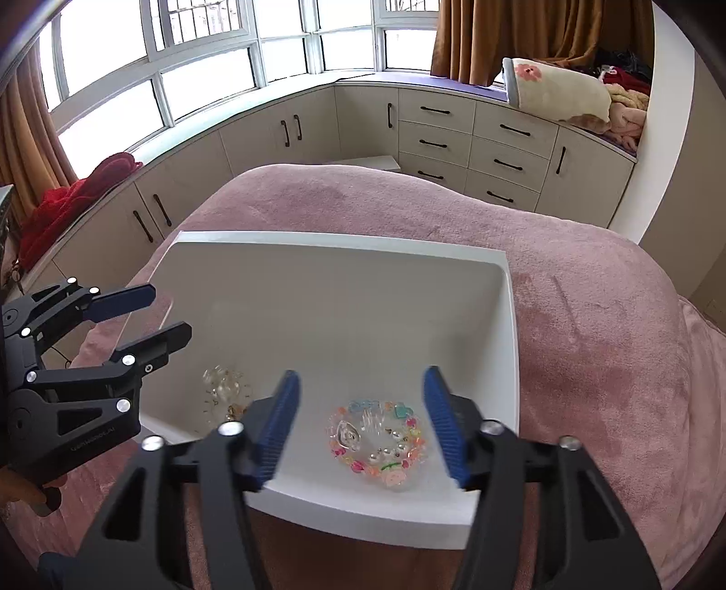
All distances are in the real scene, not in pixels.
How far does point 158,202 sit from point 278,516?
0.944 m

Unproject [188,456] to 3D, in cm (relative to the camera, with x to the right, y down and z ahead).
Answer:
(-5.3, 4.7, 6.3)

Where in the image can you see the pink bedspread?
(590, 295)

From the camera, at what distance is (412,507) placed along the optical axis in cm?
16.9

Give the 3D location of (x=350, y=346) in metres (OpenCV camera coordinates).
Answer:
(-0.011, 0.042, 0.255)

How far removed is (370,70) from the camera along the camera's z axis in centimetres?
140.7

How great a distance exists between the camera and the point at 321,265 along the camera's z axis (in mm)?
207

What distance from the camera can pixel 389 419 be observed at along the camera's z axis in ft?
0.704

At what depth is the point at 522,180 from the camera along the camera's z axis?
99.2 centimetres

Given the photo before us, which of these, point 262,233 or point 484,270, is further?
point 262,233

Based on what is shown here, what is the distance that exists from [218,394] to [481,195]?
1.308m

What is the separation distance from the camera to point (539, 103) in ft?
2.219

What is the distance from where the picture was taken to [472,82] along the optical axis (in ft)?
3.293

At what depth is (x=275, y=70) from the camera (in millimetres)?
1348

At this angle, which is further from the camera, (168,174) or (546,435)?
(168,174)

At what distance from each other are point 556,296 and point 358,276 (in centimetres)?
19.6

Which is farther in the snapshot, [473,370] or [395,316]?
[395,316]

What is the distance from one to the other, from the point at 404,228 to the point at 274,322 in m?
0.181

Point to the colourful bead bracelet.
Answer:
[380, 442]
